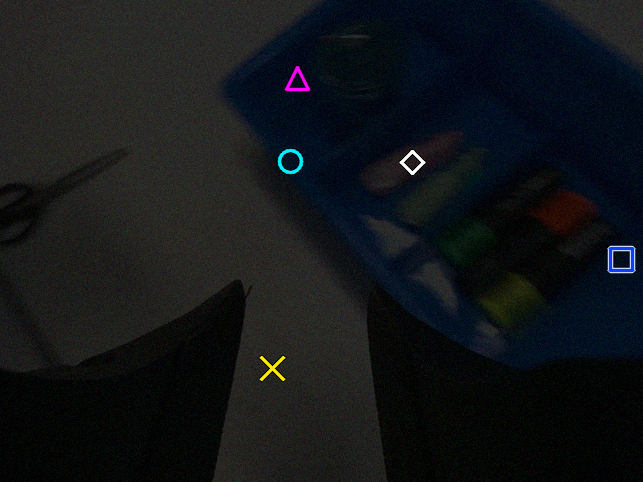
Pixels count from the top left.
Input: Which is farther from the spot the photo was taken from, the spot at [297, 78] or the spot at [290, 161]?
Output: the spot at [297, 78]
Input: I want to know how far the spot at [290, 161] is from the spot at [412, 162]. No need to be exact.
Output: about 11cm
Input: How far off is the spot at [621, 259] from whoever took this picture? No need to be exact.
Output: about 28cm
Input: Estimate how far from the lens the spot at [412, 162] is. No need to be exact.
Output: about 31cm
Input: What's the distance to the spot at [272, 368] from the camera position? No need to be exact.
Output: about 30cm
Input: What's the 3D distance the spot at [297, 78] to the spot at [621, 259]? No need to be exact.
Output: about 28cm
